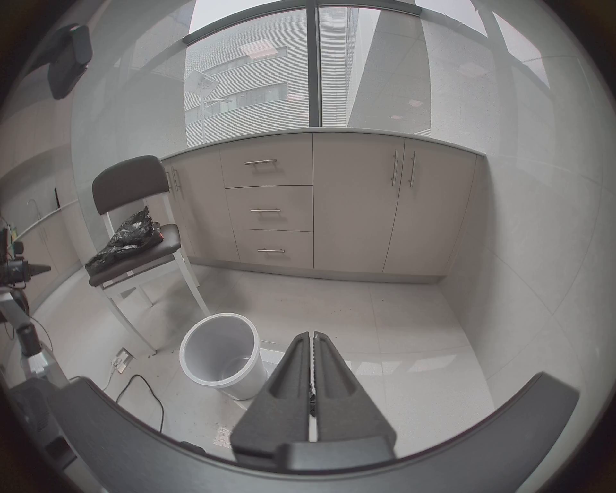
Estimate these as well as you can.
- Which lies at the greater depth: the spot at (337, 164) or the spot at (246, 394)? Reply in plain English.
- I'd go with the spot at (337, 164).
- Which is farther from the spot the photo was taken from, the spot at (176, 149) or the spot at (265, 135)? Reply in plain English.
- That would be the spot at (176, 149).
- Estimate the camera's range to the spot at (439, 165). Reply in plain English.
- It's 54.9 cm away.
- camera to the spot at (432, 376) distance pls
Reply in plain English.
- Looks like 44.2 cm.
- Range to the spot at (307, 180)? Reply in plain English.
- The spot at (307, 180) sits about 68.9 cm away.
